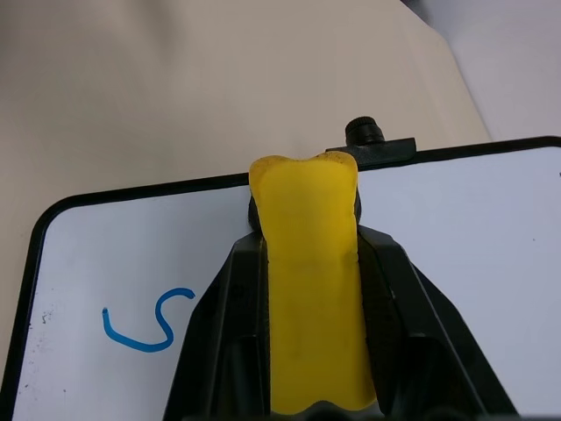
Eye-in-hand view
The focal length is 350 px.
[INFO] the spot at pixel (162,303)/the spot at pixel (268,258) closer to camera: the spot at pixel (268,258)
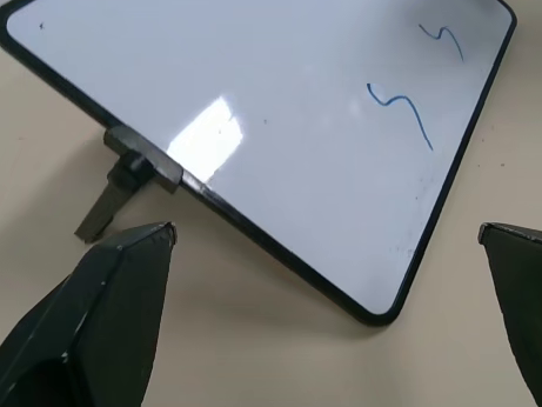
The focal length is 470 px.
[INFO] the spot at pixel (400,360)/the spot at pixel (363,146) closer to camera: the spot at pixel (400,360)
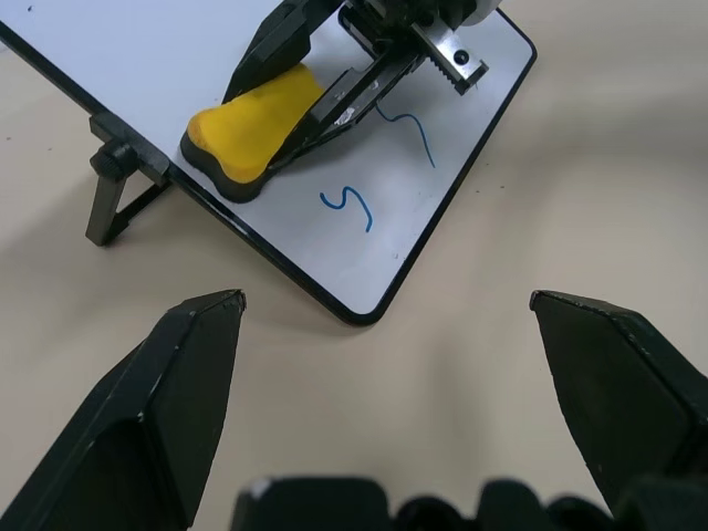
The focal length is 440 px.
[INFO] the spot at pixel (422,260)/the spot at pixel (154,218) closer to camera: the spot at pixel (422,260)
